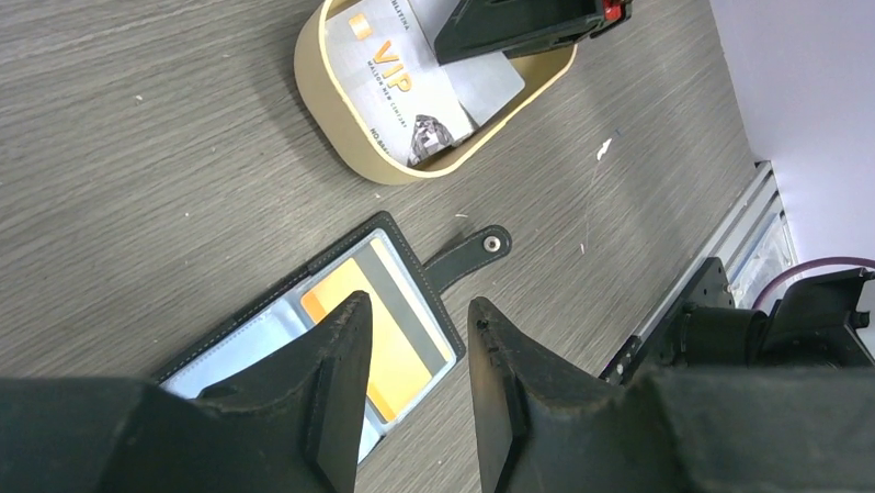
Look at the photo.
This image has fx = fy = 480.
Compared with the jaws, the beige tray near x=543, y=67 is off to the right.
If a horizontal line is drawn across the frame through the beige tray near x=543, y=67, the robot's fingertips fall below it.
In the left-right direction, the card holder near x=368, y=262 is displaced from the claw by 2.7 centimetres to the left.
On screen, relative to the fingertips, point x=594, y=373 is lower.
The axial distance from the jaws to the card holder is 7.1 centimetres.
